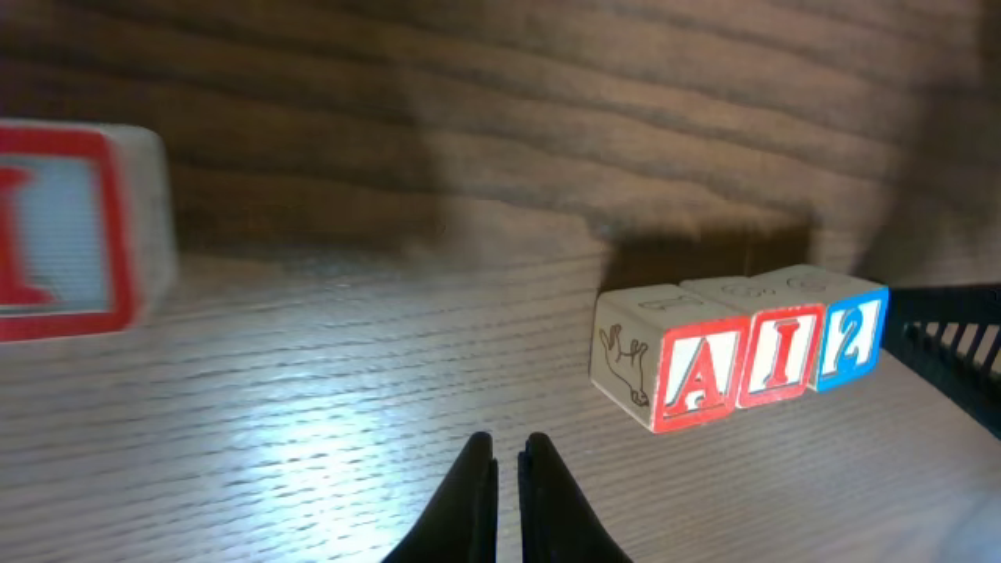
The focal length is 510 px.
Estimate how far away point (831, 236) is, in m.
0.188
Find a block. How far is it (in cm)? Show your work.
Pixel: (88, 257)
Opposite edges: (88, 125), (88, 333)
Size in pixels = 333 − 125 = 208 px
True size ≈ 3.0 cm
Distance from the camera = focal length × true size ÷ size in pixels = 510 × 3.0 ÷ 208 = 7.4 cm
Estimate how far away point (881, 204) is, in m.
0.195
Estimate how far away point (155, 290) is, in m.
0.104
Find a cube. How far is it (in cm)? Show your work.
Pixel: (787, 315)
Opposite edges: (743, 277), (798, 396)
Size in pixels = √((798 − 743)² + (396 − 277)²) = 131 px
True size ≈ 4.0 cm
Distance from the camera = focal length × true size ÷ size in pixels = 510 × 4.0 ÷ 131 = 15.6 cm
